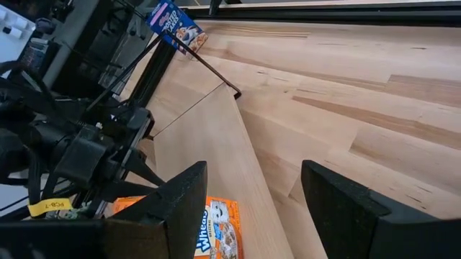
Input: Tool tip moves 5.1 cm along its heading. Still short of the orange cereal box at column 218, row 245 afterwards? Return JSON.
Output: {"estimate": true}
Input: As viewed from the wrist camera, by how much is the orange cereal box at column 218, row 245 above or below the gripper's line in cm? Return JSON. Count up as positive.
Output: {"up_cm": -15.0}
Input: Looking at the gripper, is the orange cereal box at column 218, row 245 off to its left or its right? Return JSON.
Output: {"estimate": "left"}
